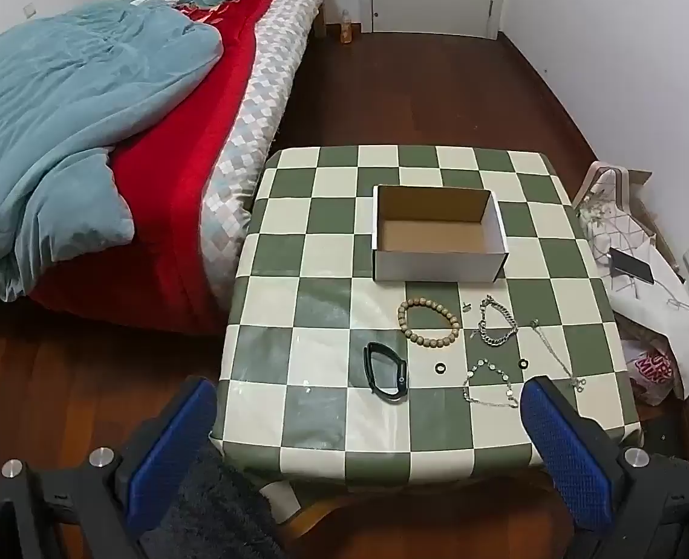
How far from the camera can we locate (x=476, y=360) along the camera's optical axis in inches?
17.44

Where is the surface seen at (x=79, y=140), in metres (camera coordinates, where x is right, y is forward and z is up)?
(-0.505, 0.532, 0.255)

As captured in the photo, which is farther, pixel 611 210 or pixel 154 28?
pixel 611 210

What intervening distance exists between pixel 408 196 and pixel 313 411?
32.9 cm

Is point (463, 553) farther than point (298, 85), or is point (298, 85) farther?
point (298, 85)

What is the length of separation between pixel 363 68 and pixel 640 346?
1.783 m

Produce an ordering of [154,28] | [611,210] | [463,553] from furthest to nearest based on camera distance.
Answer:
[611,210], [154,28], [463,553]

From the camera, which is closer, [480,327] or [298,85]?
[480,327]

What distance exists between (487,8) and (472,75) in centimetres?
71.6

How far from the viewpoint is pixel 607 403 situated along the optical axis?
38.7 centimetres

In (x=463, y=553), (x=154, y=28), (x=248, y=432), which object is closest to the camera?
(x=248, y=432)

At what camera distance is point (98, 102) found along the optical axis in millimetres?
589

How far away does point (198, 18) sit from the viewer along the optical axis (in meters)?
1.270

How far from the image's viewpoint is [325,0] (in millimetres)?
1852

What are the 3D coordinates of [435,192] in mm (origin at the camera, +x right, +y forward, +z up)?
(134, 526, 128)

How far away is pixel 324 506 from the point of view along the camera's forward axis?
0.457 metres

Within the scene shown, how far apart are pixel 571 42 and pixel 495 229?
56.92 inches

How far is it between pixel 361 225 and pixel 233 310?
23.3 centimetres

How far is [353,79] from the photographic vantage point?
1.678m

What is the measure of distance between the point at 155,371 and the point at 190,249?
50.8cm

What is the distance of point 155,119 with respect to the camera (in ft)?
2.255

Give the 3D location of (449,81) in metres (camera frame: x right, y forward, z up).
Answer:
(0.527, 1.647, 1.013)

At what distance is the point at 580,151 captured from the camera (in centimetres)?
128.6
